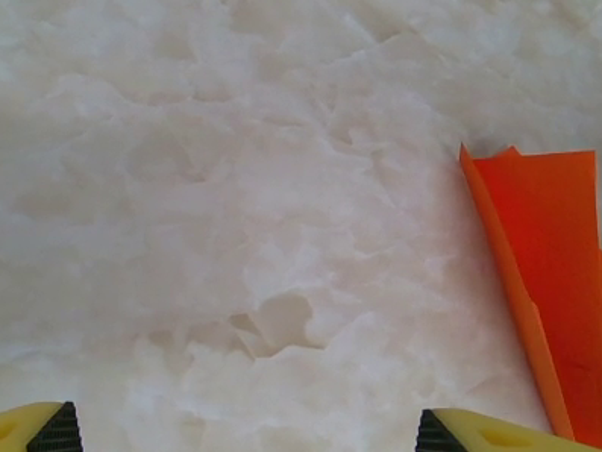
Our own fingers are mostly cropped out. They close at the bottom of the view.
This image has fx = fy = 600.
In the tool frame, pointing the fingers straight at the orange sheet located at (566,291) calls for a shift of 0.15 m to the right and 0.08 m down.
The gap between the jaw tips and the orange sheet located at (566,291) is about 0.23 m.
